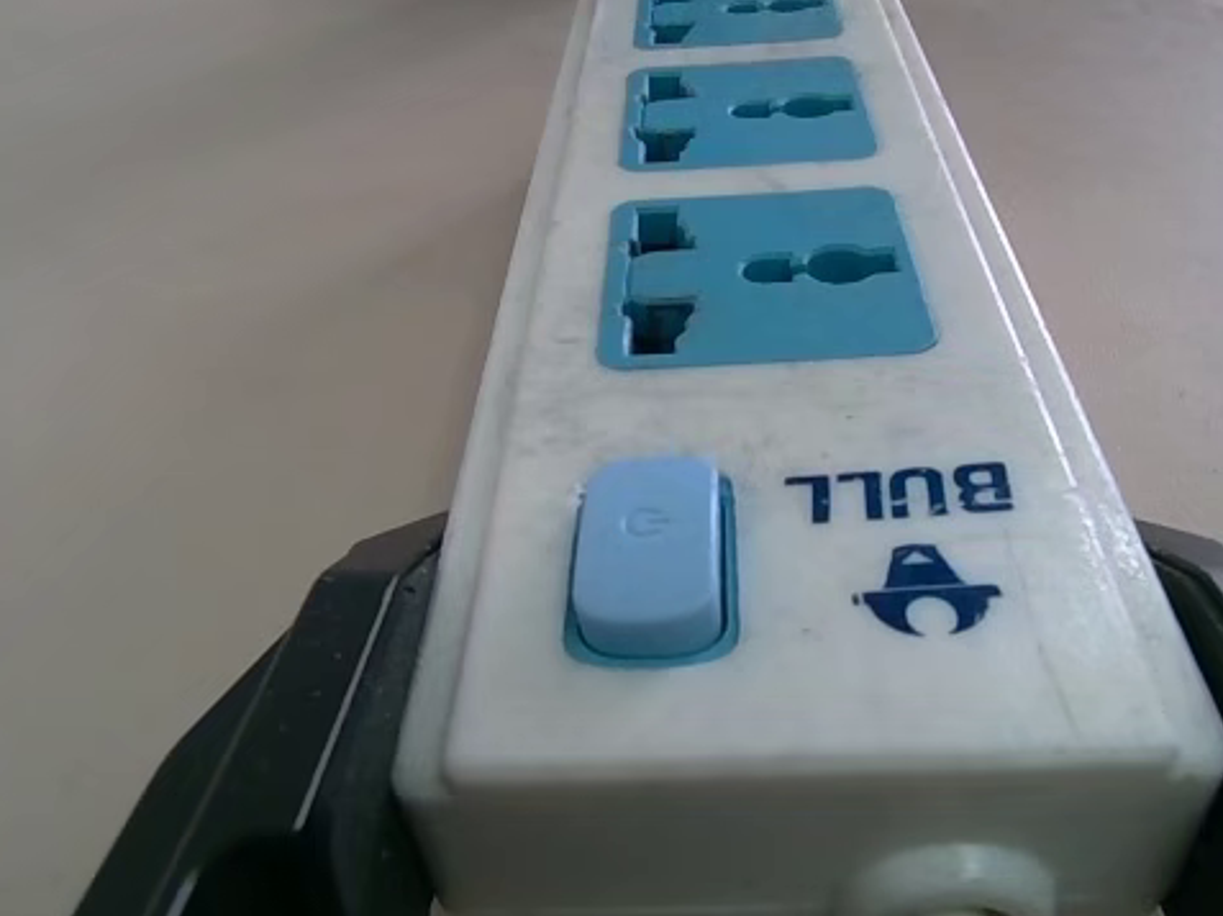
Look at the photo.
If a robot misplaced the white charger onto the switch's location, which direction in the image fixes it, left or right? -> right
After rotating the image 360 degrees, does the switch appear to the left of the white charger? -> yes
